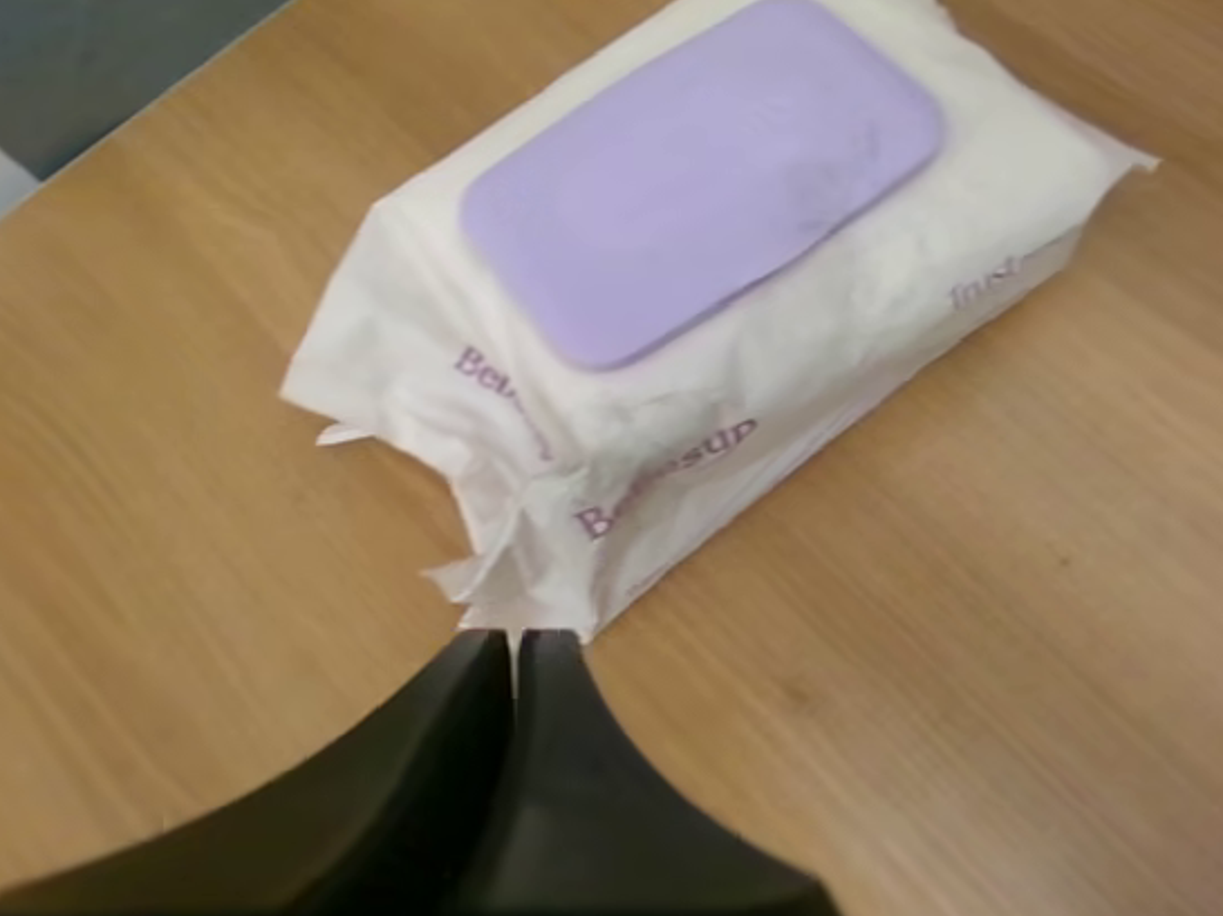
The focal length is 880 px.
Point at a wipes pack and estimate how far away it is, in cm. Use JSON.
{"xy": [807, 375], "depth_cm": 20.5}
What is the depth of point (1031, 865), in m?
0.216
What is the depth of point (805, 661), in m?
0.240
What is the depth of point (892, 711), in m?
0.233
